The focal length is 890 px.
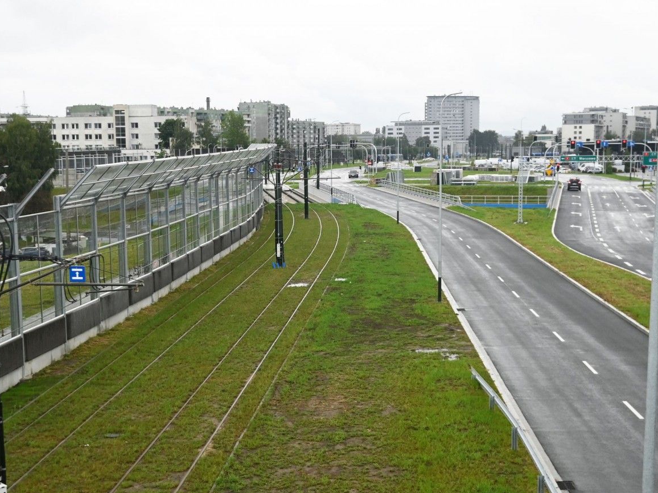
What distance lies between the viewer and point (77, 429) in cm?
2055

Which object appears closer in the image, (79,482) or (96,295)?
(79,482)

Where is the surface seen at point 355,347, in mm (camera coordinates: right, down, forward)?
(899, 3443, 30239)

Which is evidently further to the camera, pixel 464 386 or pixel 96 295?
pixel 96 295

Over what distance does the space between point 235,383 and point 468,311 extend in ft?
50.7

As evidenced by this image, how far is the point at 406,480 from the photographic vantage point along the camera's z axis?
17.7 metres

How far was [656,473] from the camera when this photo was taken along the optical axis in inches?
730

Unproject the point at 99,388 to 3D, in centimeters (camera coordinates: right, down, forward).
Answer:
(-635, 392, 2423)

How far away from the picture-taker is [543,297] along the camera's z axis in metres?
40.9

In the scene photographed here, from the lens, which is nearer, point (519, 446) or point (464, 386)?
point (519, 446)

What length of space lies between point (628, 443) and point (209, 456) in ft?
31.4

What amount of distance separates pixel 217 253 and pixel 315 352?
2553 cm

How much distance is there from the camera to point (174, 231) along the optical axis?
4364 centimetres

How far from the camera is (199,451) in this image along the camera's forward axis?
63.0 feet

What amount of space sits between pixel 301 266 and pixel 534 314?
1752 centimetres

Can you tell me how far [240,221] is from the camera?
64.0 meters

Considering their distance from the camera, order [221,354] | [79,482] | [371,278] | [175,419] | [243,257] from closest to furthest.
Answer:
[79,482], [175,419], [221,354], [371,278], [243,257]

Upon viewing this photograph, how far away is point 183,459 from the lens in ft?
61.2

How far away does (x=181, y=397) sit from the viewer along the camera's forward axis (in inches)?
915

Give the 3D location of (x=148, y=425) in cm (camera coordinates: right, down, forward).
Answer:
(-433, 428, 2094)

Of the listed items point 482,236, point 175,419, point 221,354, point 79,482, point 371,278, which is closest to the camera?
point 79,482

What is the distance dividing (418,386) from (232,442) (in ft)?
22.5

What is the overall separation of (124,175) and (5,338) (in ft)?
31.2
